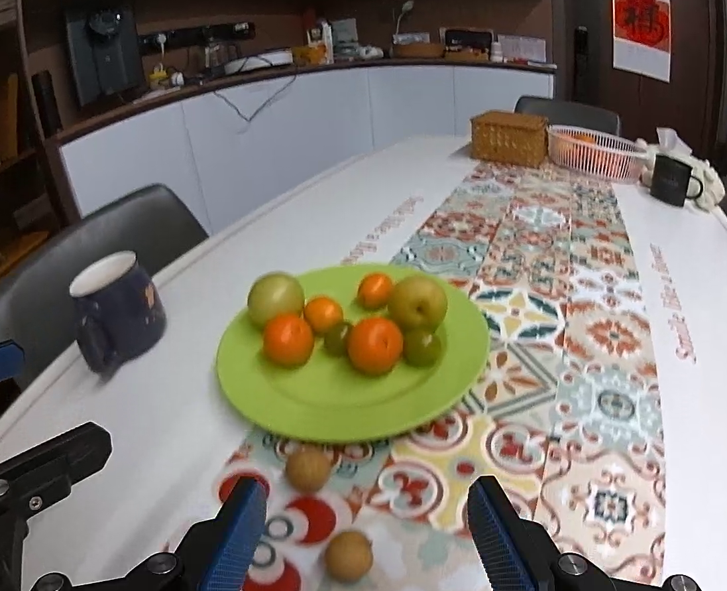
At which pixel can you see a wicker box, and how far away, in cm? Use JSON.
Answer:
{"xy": [510, 139], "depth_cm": 80.3}

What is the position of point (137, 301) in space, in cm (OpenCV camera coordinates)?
(-21.3, -0.3, 34.6)

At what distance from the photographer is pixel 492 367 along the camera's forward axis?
30.6 cm

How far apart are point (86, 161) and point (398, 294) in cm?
89.9

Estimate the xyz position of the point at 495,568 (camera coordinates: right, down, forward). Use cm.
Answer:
(3.4, 6.7, 8.2)

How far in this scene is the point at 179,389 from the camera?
315mm

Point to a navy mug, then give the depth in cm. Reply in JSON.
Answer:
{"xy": [119, 315], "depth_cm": 33.2}

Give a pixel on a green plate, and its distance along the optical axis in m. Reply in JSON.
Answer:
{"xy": [335, 408], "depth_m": 0.270}

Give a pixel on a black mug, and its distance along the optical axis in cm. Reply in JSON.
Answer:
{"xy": [672, 180], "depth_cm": 63.9}

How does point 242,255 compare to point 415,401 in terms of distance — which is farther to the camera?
point 242,255

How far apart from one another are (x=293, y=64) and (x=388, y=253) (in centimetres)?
128.5

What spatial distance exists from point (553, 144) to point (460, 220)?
1.632ft

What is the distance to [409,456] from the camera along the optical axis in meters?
0.243

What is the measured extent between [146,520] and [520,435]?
259 mm

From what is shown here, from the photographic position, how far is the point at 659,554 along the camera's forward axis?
6.15 inches

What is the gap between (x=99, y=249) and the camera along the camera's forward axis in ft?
1.609

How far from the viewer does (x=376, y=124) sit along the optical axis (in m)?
2.002

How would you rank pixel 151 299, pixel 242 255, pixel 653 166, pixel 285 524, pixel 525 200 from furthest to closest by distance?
pixel 653 166
pixel 525 200
pixel 242 255
pixel 151 299
pixel 285 524

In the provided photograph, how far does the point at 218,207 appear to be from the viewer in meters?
1.218

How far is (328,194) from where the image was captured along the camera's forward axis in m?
0.704

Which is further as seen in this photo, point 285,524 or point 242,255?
point 242,255
